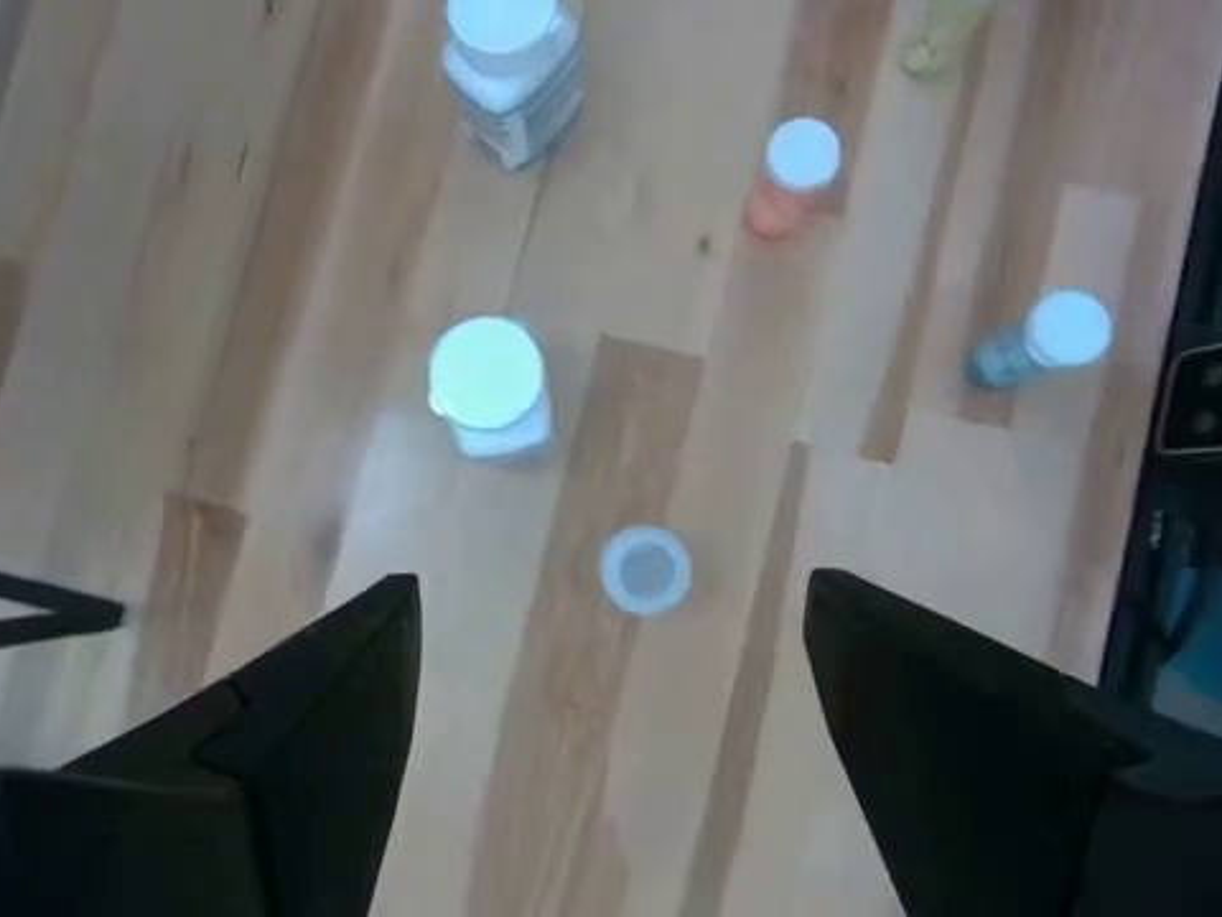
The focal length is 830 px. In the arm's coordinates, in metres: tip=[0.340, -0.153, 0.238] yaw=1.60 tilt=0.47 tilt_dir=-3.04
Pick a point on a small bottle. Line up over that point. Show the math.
Small bottle: at (515, 67)
Going straight down, the gripper lands at: (586, 583)
Gap right in the picture ≈ -0.025 m
Gap up in the picture ≈ 0.187 m
Picture right, in the arm's axes = (cos(yaw), sin(yaw)) = (cos(1.60), sin(1.60)) = (-0.029, 1.000)
Picture up, in the arm's axes = (-sin(yaw), cos(yaw)) = (-1.000, -0.029)
Move = gap right * picture right + gap up * picture up = -0.025 * (-0.029, 1.000) + 0.187 * (-1.000, -0.029) = (-0.186, -0.030) m
Goal = tip + move = (0.340, -0.153) + (-0.186, -0.030) = (0.154, -0.183) m
Length of the move = sqrt((-0.186)^2 + (-0.030)^2) = 0.188 m
Lined up before the move (within 0.02 m)? 0.188 >= 0.02, so no
